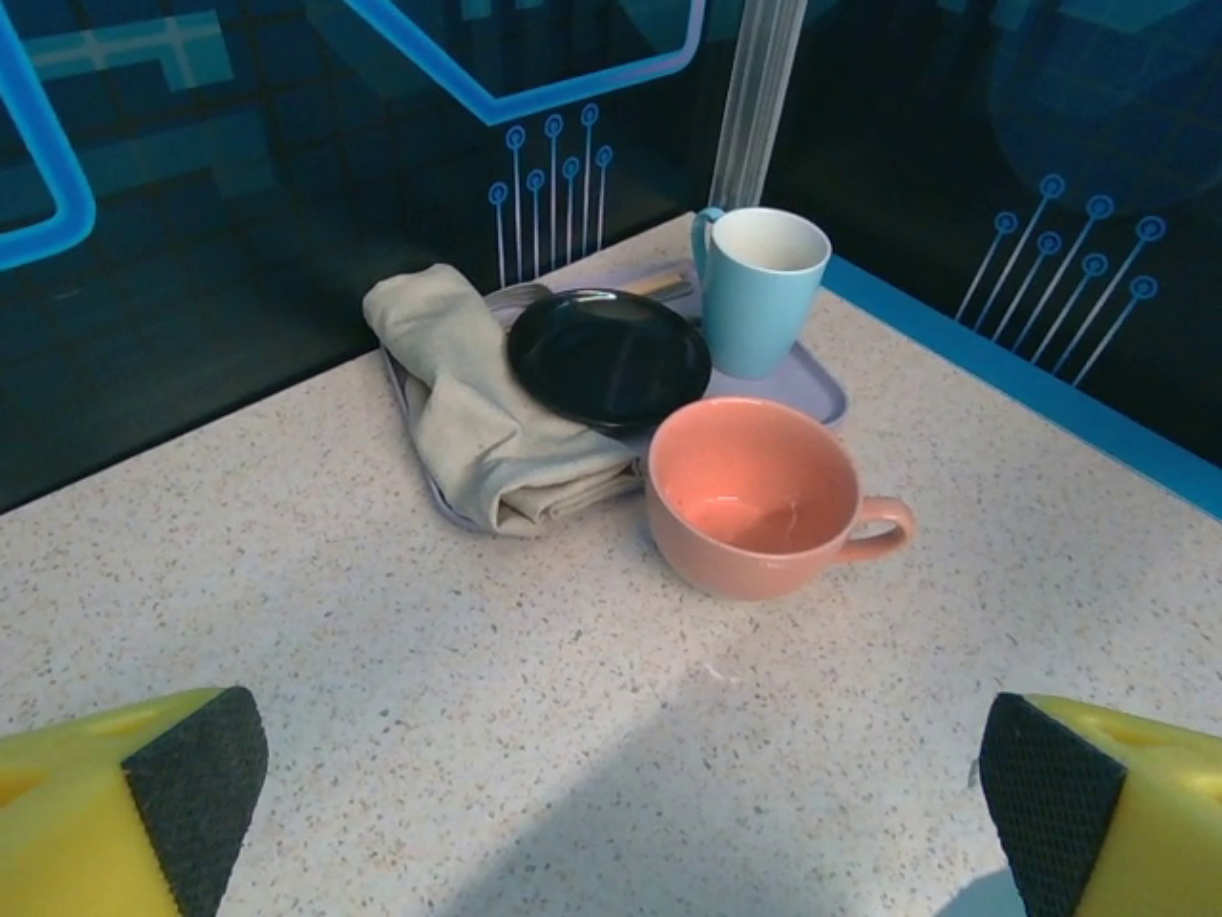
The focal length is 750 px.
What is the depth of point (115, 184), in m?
0.388
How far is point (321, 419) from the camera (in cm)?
51.3
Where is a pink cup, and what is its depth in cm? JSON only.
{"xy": [757, 505], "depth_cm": 45.8}
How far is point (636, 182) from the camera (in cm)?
67.3
